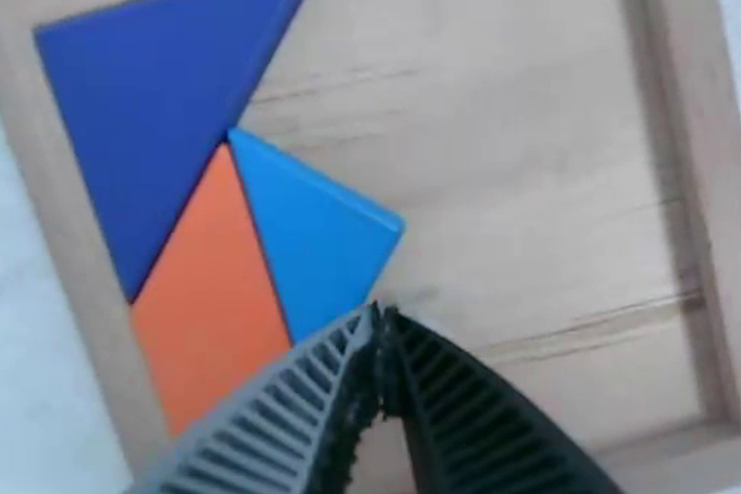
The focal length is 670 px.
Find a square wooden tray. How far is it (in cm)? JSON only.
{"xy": [694, 149], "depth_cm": 10.8}
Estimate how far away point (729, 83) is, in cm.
10.6
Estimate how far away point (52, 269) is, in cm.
11.5
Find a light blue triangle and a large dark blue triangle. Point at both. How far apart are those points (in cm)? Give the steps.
Light blue triangle: pixel (315, 238), depth ≈ 10.5 cm
Large dark blue triangle: pixel (153, 97), depth ≈ 10.0 cm
Difference across the image ≈ 3.1 cm
Depth difference = 10.5 − 10.0 = 0.5 cm
Straight-line distance = √(difference across the image² + depth difference²) = √(3.1² + 0.5²) = 3.1 cm
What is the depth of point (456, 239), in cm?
11.3
